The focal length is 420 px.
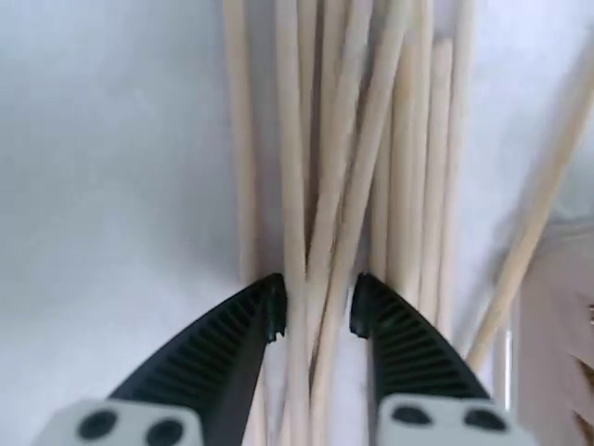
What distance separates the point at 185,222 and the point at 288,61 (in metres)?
0.055

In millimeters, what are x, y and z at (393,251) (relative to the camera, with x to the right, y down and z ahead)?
(28, 9, 135)

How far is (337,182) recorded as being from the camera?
12.7 cm

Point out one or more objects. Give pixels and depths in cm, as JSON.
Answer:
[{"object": "slanted stick", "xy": [529, 223], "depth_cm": 13.7}]

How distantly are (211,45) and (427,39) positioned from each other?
2.36 inches

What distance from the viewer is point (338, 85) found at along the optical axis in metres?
0.120

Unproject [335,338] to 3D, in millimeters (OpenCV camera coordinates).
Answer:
(10, 39, 142)

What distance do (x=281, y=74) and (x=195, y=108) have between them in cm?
2.6

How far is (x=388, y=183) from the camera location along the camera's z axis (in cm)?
13.0

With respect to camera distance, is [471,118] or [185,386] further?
[471,118]

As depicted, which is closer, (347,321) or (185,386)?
(185,386)

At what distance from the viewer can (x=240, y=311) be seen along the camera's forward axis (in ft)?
0.370

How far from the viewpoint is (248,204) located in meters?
0.126

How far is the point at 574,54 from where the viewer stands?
127 millimetres

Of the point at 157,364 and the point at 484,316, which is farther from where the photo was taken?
the point at 484,316

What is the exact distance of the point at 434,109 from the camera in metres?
0.125

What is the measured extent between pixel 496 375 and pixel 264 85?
0.415 feet

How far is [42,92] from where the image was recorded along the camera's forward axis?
4.40 inches
